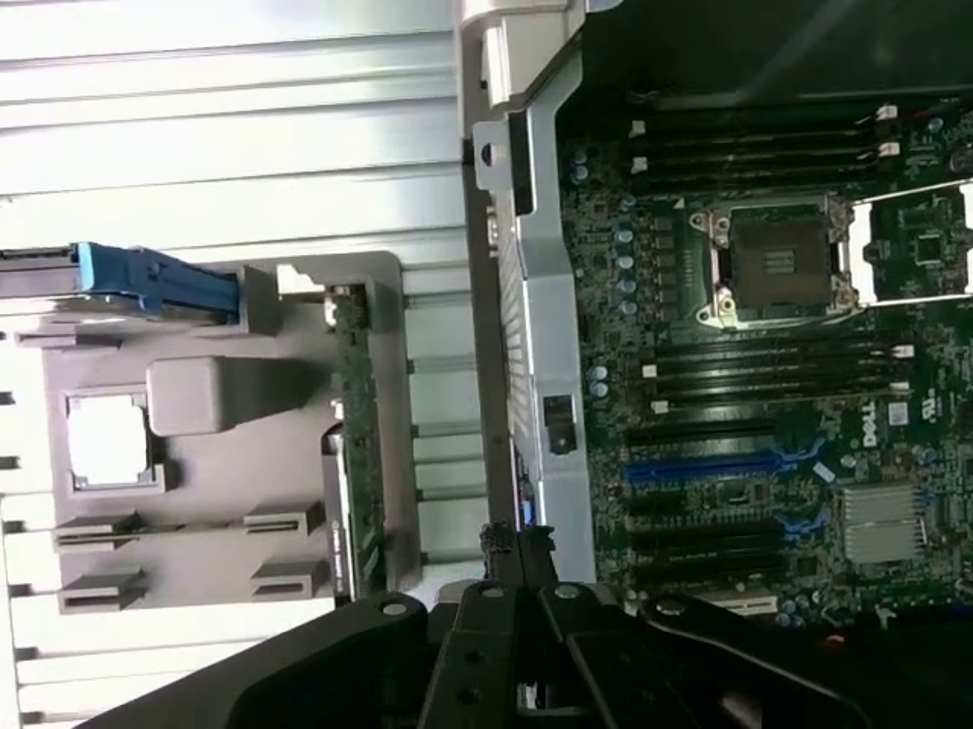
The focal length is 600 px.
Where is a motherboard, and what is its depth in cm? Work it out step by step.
Pixel: (771, 257)
Edges: (765, 109), (772, 616)
Size in pixels = sqrt((772 - 765)^2 + (616 - 109)^2) = 507 px
Actual size ≈ 29.6 cm
Depth = focal length * actual size / size in pixels = 600 * 29.6 / 507 = 35.0 cm
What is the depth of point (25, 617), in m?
0.371
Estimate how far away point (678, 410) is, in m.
0.350
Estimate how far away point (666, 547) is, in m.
0.354
